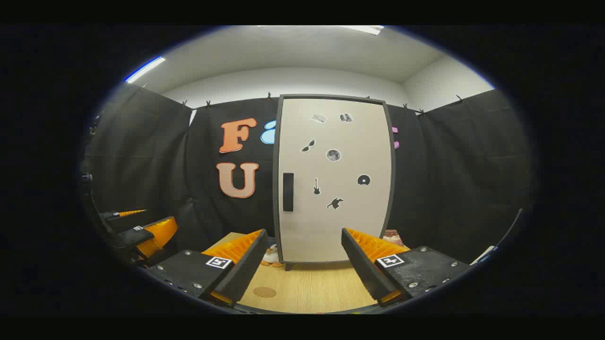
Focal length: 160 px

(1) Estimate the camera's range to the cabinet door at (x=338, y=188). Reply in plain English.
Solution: Its depth is about 47.0 cm.
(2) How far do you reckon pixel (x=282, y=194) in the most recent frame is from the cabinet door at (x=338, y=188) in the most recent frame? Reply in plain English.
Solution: Estimated: 17.7 cm.
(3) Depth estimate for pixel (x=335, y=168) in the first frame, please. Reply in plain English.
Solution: It's about 47.0 cm away.
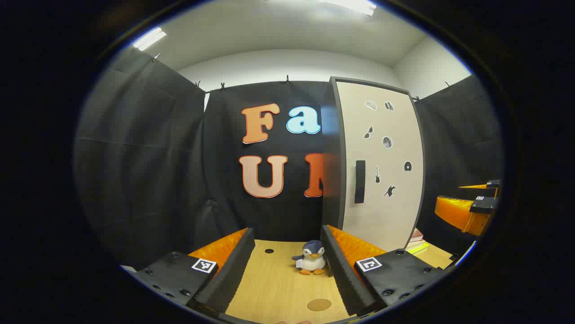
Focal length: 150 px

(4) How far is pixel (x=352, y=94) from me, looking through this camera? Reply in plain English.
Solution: Close to 42.4 cm.
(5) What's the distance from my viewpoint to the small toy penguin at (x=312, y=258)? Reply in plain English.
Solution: Its depth is about 51.0 cm.
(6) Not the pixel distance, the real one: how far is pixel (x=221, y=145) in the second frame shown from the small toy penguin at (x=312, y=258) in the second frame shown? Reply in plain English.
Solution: ~98.3 cm
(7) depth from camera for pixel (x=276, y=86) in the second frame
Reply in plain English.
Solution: Close to 102.9 cm.
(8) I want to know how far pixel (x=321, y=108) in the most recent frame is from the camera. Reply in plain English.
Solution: Roughly 73.7 cm.
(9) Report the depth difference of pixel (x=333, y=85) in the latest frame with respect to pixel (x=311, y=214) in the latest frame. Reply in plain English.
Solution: Depth difference is -45.4 cm.
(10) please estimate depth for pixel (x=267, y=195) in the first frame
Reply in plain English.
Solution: 101.5 cm or so.
